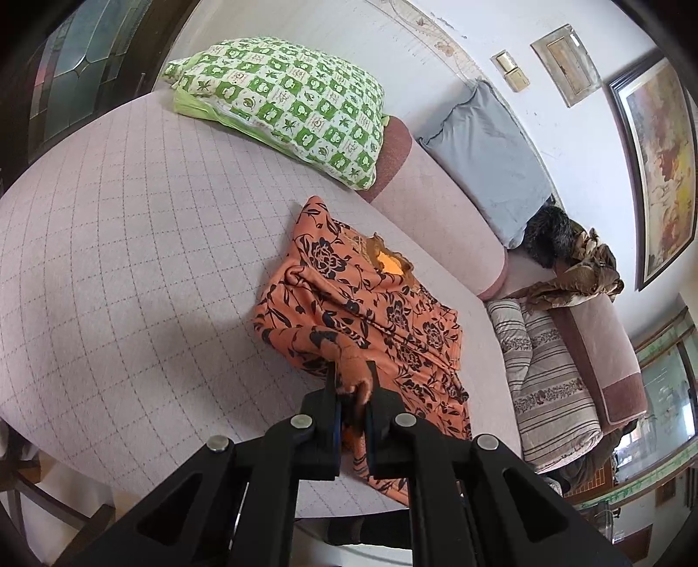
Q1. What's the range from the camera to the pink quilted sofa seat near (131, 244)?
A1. 0.208 m

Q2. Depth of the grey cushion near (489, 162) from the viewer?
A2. 0.756 m

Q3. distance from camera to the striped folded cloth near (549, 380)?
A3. 0.737 m

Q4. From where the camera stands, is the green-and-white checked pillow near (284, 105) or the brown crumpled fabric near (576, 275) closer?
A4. the green-and-white checked pillow

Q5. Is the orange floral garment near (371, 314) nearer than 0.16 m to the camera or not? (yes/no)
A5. no

